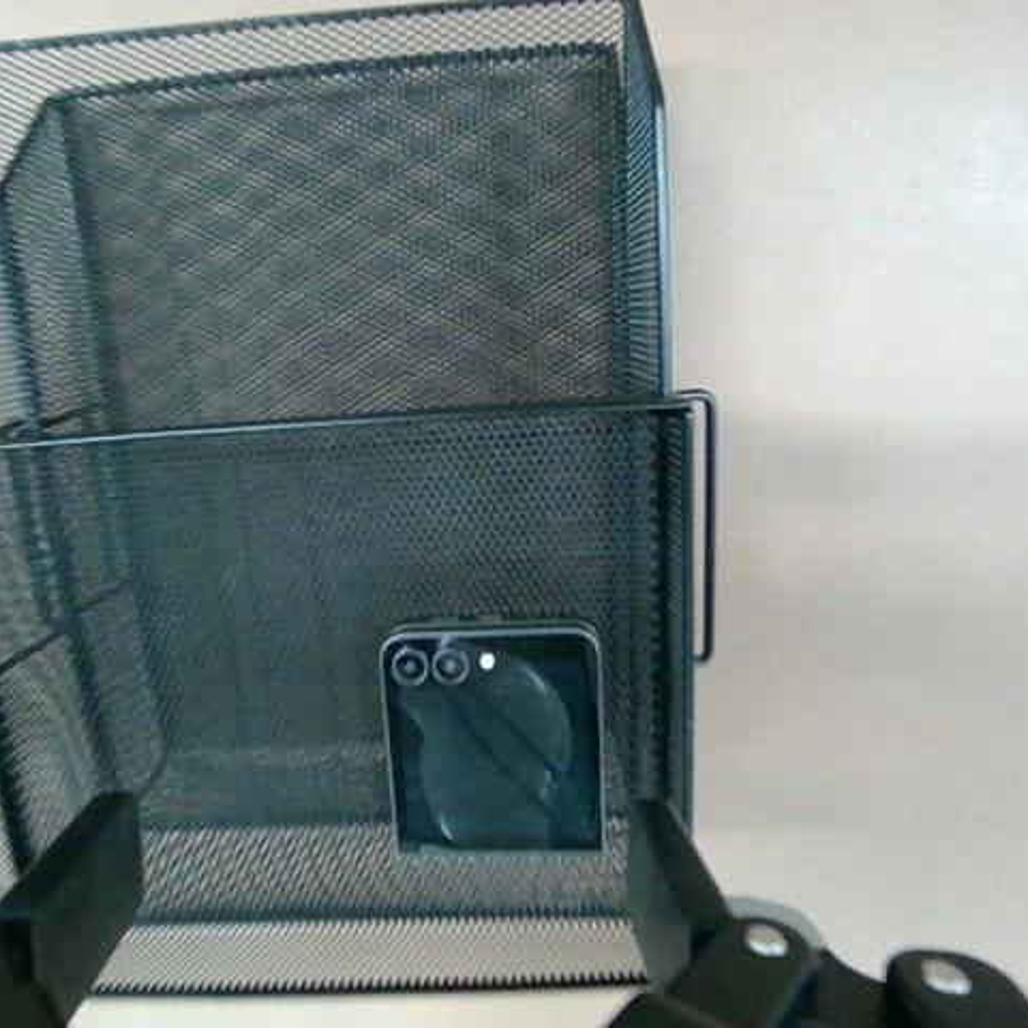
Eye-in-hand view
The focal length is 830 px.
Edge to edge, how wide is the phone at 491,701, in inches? Around 2.7 in, I'd say.
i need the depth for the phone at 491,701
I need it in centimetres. 26.8 cm, roughly.
